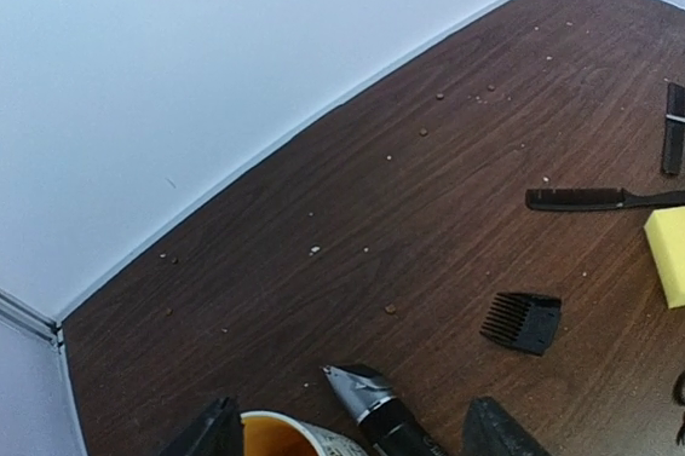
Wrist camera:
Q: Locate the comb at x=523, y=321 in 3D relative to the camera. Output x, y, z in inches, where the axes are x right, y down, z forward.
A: (5.7, 3.6, 12.2)
